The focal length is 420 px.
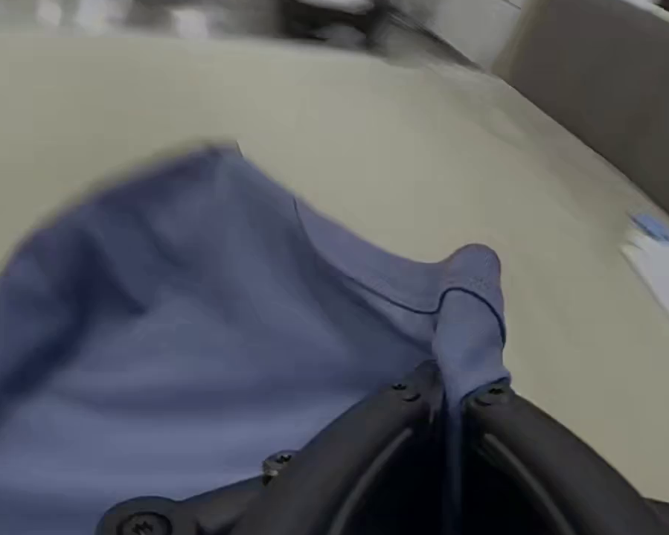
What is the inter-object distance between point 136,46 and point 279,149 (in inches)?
16.01

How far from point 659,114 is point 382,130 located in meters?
0.57

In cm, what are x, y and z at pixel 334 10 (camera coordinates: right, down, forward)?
(-7.2, -140.0, 206.6)

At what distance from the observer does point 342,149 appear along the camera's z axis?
1.836ft

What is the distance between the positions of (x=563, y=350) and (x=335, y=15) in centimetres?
227.7

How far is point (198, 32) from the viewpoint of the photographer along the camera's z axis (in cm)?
210.9

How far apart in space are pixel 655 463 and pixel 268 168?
20.07 inches

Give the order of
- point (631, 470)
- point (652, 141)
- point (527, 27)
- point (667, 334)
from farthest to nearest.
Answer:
point (527, 27)
point (652, 141)
point (667, 334)
point (631, 470)

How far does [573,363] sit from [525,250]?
16.7 cm

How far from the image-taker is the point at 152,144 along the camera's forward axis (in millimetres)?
473

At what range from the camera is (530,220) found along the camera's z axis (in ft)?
1.73

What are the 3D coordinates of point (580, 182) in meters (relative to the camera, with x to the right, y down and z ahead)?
(0.431, -0.142, 0.648)

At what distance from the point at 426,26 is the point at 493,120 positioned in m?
2.79

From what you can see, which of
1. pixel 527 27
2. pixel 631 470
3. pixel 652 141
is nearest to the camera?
pixel 631 470

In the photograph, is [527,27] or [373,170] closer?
[373,170]

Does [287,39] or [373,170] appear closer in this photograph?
[373,170]

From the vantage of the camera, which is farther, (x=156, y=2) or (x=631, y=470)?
(x=156, y=2)

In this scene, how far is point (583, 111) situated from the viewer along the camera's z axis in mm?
792

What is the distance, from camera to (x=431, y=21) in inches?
114.96

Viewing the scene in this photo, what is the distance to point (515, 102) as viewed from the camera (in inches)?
35.14

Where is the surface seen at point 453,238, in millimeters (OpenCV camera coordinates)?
(135, -32, 471)

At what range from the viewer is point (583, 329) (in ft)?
1.30

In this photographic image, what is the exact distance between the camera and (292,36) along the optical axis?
7.304 ft
